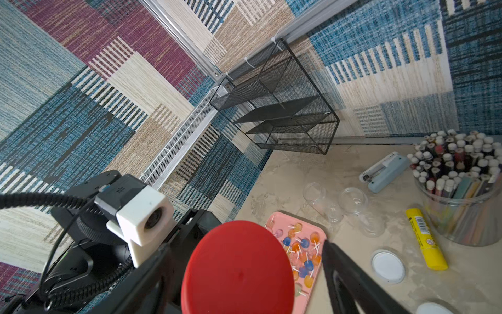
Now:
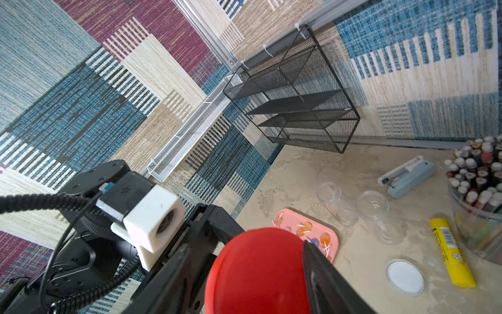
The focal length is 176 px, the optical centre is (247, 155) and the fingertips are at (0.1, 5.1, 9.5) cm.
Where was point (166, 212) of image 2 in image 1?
[154, 208]
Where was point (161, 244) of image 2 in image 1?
[149, 239]
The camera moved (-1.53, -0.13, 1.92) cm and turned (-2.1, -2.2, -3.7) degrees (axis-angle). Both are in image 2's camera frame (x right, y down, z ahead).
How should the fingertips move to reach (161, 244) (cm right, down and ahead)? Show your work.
In image 1: (149, 239)
Lens distortion: small, but non-square pixels can throw off triangulation
Estimated depth ≈ 13.0 cm
Right of the camera ≈ -6.4 cm
Down from the camera ≈ 6.1 cm
From the fingertips = (right, down, depth) - fingertips = (-6.4, 6.1, 13.0) - (0.1, 5.1, 9.5) = (-6.5, 1.0, 3.5) cm
Between the fingers? no
